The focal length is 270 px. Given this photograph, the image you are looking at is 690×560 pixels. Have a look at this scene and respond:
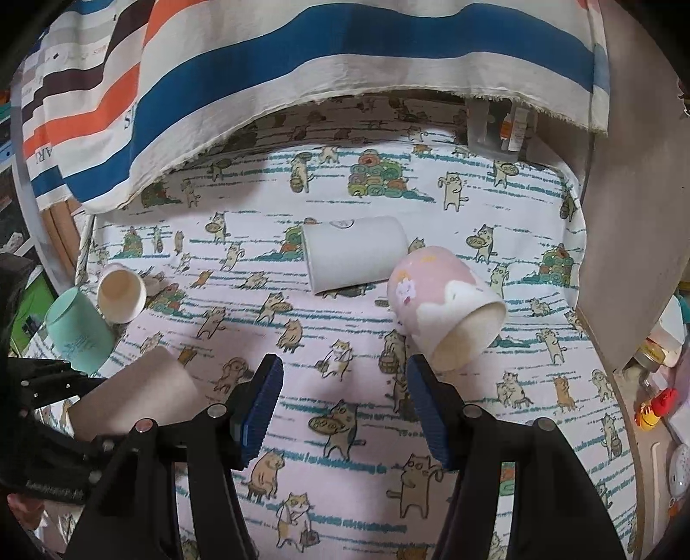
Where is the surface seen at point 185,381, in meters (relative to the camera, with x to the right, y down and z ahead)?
(-0.102, 0.058, 0.140)

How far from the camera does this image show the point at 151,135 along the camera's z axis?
0.21 m

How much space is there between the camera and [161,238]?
40.4 centimetres

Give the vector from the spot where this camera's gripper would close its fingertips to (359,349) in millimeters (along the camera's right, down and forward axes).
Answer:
(12, 19, 118)

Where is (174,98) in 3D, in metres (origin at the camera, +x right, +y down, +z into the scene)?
(-0.183, -0.206, 0.182)

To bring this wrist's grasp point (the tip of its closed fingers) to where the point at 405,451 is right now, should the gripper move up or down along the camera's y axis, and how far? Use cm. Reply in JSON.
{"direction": "down", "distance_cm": 8.3}

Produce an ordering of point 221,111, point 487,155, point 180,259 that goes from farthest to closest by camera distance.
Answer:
point 180,259 > point 487,155 > point 221,111

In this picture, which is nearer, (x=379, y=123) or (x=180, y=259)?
(x=379, y=123)

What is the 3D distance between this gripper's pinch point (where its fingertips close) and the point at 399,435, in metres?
0.10

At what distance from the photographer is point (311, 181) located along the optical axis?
12.83 inches

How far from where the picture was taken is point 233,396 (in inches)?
3.33

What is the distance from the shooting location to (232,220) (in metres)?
0.38

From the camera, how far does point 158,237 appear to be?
0.40 metres

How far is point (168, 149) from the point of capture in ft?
0.72

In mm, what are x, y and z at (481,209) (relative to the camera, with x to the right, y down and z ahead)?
(177, -105, 300)

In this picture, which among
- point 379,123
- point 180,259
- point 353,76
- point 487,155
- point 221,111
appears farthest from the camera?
point 180,259

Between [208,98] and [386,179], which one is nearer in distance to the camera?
[208,98]

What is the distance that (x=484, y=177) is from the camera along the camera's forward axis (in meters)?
0.28

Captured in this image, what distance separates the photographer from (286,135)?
371 millimetres

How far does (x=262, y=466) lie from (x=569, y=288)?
43.3 centimetres

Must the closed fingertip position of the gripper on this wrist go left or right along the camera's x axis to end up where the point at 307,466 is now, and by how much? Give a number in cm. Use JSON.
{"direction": "left", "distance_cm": 2.8}

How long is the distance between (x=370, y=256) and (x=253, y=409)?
0.22 meters

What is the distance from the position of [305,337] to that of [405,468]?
0.16m

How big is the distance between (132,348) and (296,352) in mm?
221

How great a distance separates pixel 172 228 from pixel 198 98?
0.878 ft

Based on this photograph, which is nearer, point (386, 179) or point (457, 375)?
point (457, 375)

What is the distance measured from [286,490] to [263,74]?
400 millimetres
